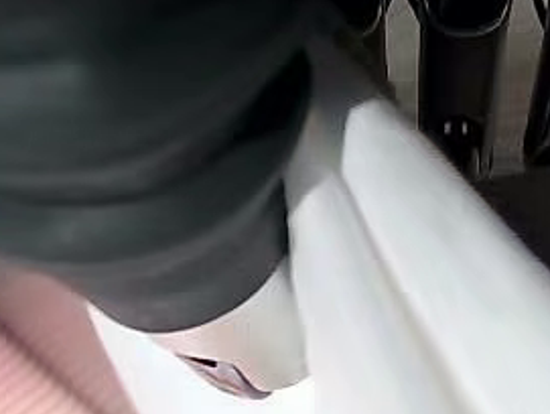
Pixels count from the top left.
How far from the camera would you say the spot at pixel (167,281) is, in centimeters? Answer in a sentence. From the viewpoint of this photo, the spot at pixel (167,281) is 9.1 cm away.
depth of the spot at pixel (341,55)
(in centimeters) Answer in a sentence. The spot at pixel (341,55) has a depth from the camera of 10.0 cm.
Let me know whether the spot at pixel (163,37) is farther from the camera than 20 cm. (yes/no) No
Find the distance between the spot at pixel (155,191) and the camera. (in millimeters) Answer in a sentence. The spot at pixel (155,191) is at a depth of 87 mm.
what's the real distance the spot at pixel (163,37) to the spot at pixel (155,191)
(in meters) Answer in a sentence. The vector from the spot at pixel (163,37) to the spot at pixel (155,191) has a length of 0.020 m.
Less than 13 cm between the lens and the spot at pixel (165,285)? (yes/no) Yes
